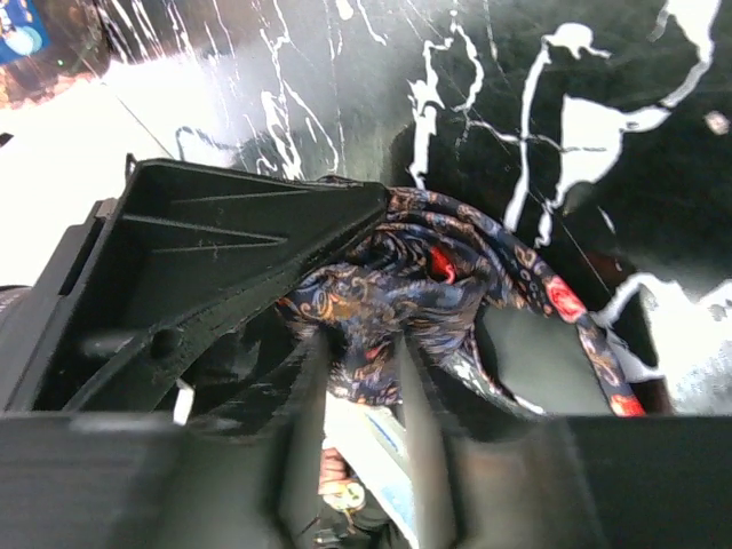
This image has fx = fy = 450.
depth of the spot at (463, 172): 126 mm
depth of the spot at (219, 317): 126 mm
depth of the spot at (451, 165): 129 mm
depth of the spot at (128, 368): 109 mm
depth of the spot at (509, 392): 179 mm
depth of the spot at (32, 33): 348 mm
